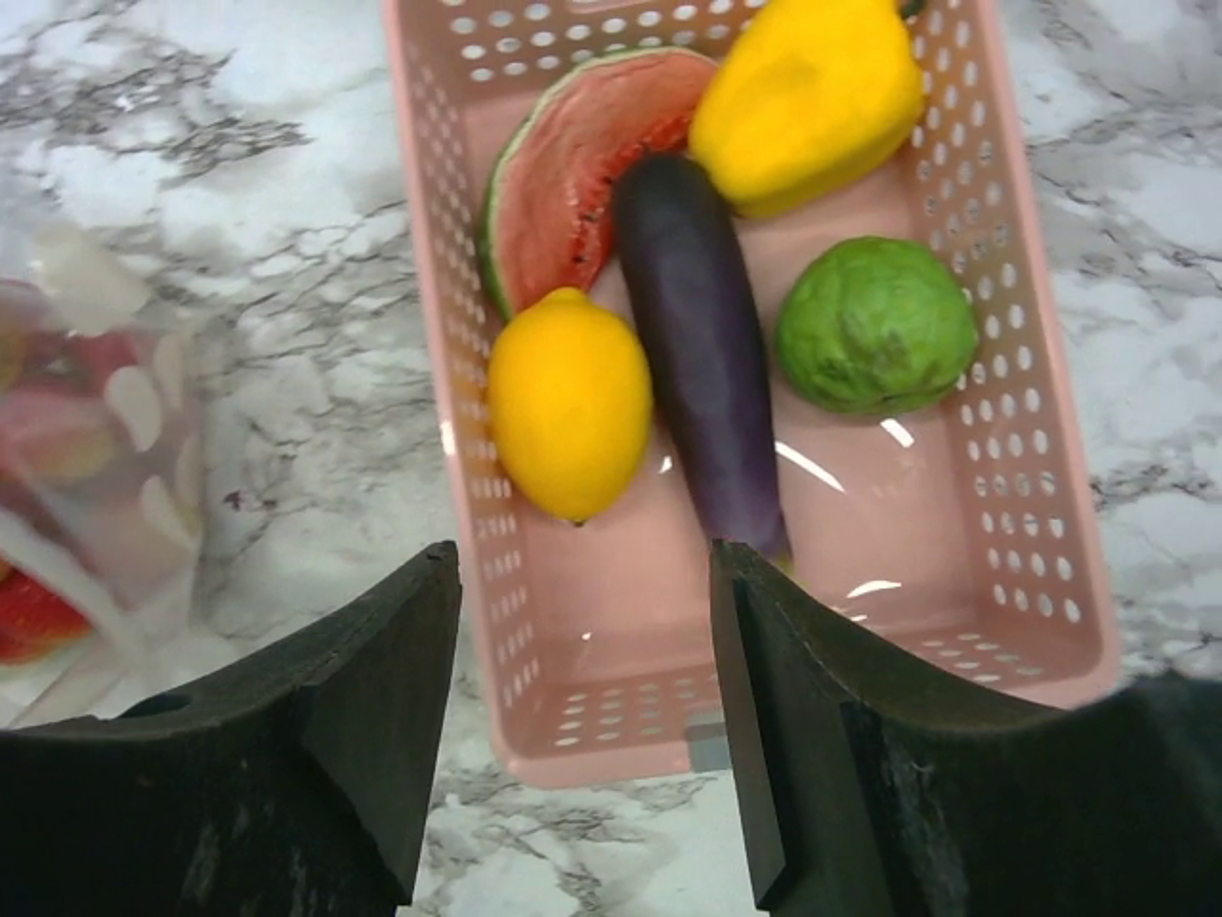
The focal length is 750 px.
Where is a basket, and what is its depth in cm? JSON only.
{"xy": [944, 520], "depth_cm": 32.7}
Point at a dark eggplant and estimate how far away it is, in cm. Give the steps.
Location: (680, 256)
Endpoints: (653, 376), (764, 347)
Apparent span = √((764 − 653)² + (376 − 347)²) = 115 px
Physical span ≈ 4.5 cm
Distance from the camera = focal length × physical span ÷ apparent span = 750 × 4.5 ÷ 115 = 29.3 cm
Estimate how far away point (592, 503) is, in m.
0.291
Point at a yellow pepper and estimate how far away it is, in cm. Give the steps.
Location: (812, 100)
Endpoints: (697, 108), (923, 108)
Apparent span = 923 − 697 = 226 px
Physical span ≈ 8.6 cm
Distance from the camera = focal length × physical span ÷ apparent span = 750 × 8.6 ÷ 226 = 28.5 cm
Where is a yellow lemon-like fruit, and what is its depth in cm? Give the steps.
Location: (569, 396)
Endpoints: (555, 291), (587, 518)
Apparent span = √((587 − 555)² + (518 − 291)²) = 229 px
Physical span ≈ 8.9 cm
Distance from the camera = focal length × physical span ÷ apparent span = 750 × 8.9 ÷ 229 = 29.1 cm
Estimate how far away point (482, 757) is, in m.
0.332
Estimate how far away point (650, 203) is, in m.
0.294
